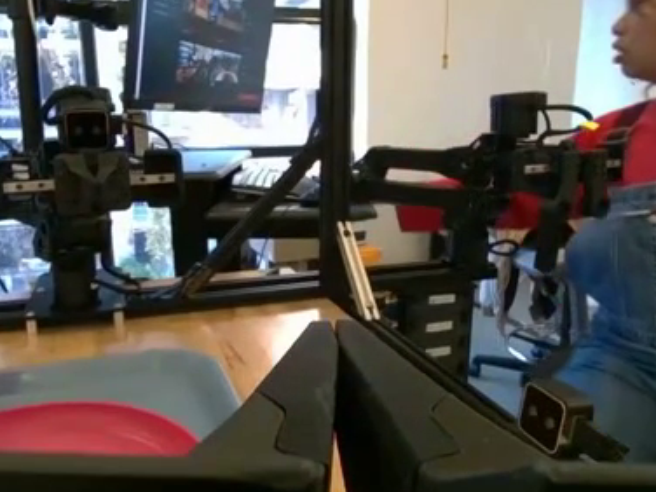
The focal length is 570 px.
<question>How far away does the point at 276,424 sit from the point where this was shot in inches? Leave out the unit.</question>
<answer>2.5</answer>
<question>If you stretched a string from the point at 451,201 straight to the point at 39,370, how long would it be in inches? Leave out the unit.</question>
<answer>26.4</answer>
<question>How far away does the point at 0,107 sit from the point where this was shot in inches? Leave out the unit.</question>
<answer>114.0</answer>
